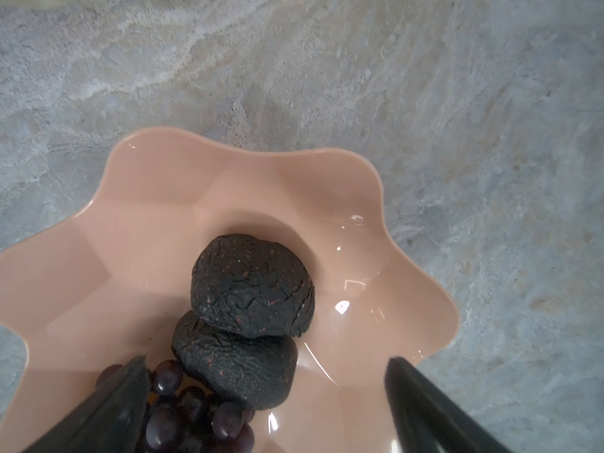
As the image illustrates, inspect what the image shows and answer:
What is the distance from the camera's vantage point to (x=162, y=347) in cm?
17.5

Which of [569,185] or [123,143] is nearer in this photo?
[123,143]

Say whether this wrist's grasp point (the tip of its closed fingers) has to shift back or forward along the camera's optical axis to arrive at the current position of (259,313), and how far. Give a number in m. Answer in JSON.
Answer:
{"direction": "forward", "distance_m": 0.044}

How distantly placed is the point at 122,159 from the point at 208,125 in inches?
2.89

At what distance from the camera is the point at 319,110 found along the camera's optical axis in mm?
180

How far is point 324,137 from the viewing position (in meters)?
0.184

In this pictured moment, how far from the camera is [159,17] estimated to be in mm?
148

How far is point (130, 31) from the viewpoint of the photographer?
14.7 centimetres

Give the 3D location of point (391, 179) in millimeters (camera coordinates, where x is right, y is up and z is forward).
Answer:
(66, 33, 201)

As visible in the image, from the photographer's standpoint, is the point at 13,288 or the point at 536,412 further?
the point at 536,412

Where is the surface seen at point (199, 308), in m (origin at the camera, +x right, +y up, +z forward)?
(-0.056, -0.042, 0.132)

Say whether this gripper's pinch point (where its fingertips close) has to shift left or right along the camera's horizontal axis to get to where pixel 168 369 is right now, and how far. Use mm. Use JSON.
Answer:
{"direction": "left", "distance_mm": 70}

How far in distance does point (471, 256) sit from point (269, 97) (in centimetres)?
20.1

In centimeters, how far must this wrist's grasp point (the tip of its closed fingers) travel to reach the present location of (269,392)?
7.7

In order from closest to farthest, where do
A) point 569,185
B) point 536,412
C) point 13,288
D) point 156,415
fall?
point 13,288 < point 156,415 < point 569,185 < point 536,412

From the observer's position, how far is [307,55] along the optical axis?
0.561ft

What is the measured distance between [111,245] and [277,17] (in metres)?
0.168

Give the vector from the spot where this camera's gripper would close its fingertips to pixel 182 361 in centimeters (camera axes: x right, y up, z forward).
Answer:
(-6.2, -2.6, 5.2)

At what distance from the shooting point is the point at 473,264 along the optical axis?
0.231m

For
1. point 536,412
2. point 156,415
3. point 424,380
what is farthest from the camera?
point 536,412

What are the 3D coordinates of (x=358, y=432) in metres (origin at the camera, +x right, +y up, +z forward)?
(0.038, -0.136, 0.185)

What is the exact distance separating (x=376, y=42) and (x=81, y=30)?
18.9 centimetres

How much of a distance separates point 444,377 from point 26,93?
1.270 ft

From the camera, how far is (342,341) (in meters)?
0.200

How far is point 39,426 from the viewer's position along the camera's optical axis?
125 mm

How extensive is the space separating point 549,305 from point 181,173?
32.3cm

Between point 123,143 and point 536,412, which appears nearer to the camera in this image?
point 123,143
